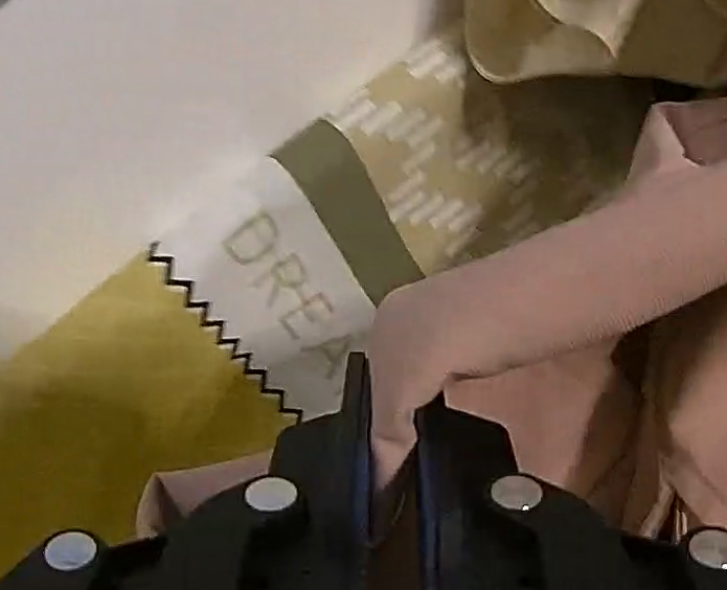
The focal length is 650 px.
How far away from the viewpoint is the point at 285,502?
0.264ft

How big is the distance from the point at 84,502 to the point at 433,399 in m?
0.16

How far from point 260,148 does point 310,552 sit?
6.87 inches

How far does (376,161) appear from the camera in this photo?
229 mm

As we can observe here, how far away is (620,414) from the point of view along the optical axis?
150mm

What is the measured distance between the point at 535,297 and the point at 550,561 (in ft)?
0.17

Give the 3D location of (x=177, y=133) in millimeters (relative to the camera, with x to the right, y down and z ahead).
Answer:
(-62, -52, 202)

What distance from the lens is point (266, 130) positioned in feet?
0.73

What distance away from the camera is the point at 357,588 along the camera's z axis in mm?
72

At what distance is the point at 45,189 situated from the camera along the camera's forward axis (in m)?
0.18

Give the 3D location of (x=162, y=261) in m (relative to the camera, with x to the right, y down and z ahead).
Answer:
(-0.068, -0.010, 0.211)

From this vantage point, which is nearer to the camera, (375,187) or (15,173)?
(15,173)

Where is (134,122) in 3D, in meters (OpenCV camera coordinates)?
(-0.073, -0.053, 0.190)

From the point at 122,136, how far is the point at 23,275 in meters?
0.06

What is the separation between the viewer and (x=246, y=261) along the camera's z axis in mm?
218

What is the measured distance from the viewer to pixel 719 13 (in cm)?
17.5

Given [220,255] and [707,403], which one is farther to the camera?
[220,255]

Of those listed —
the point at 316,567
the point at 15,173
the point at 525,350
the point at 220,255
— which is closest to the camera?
the point at 316,567

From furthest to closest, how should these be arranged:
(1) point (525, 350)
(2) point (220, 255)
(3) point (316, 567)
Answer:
(2) point (220, 255) → (1) point (525, 350) → (3) point (316, 567)

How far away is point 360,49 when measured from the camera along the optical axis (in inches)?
9.15

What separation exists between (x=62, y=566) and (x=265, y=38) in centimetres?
18.2

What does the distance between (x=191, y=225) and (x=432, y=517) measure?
15.6 cm

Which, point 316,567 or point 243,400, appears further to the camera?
point 243,400
